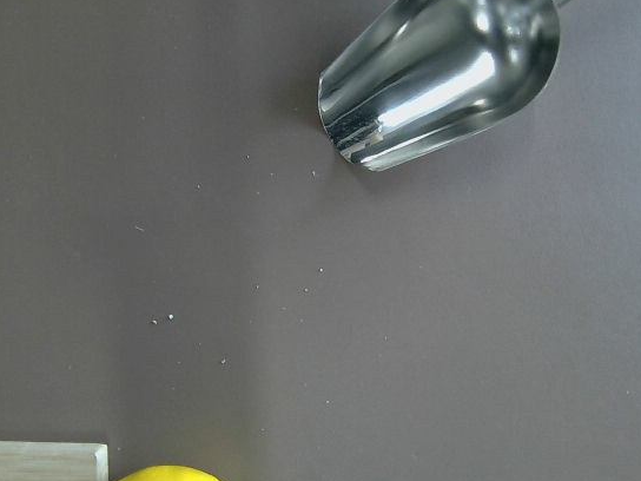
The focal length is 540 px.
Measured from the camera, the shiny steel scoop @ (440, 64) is 32.1 centimetres away.
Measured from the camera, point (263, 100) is 35.3 centimetres away.
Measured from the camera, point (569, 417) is 35.6 centimetres away.
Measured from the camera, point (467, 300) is 35.5 centimetres away.
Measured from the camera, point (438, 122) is 32.6 centimetres away.
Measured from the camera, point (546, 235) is 35.2 centimetres away.
